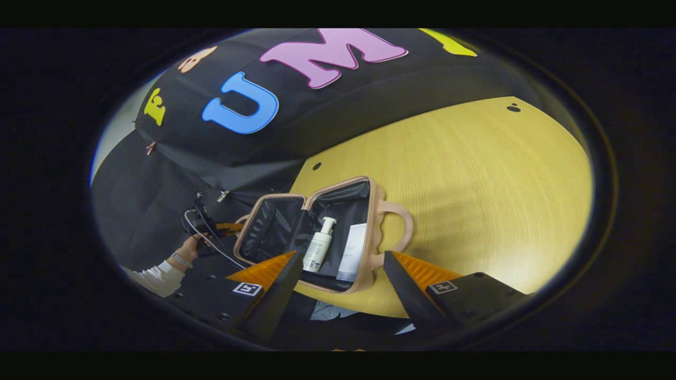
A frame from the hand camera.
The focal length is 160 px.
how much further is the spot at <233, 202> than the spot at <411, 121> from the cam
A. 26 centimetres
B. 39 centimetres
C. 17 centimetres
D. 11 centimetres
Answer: A
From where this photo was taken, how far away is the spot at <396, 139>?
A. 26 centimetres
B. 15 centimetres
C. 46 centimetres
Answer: C
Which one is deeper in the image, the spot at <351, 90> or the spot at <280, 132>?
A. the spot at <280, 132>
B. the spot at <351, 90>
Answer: A
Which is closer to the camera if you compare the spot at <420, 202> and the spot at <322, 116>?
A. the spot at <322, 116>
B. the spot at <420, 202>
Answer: B
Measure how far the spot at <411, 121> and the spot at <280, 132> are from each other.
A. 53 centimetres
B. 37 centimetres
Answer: A
